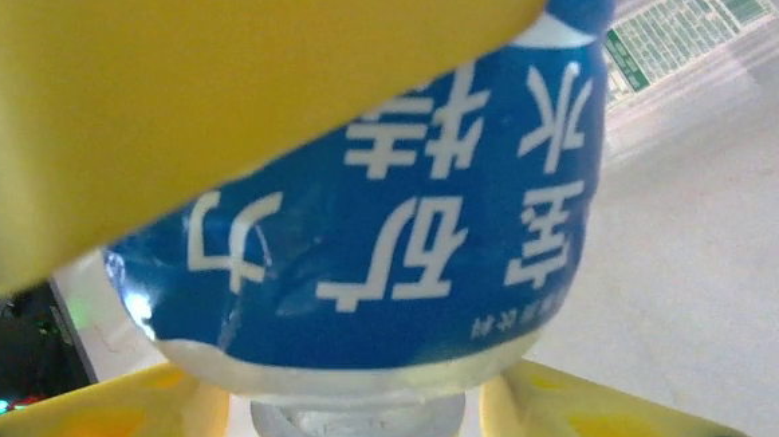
**Question:** In the tool frame, what's the up-or-down component of the offset to the bottle near 431,205 from the tool axis? No need to be exact.
**Answer:** up by 4 centimetres

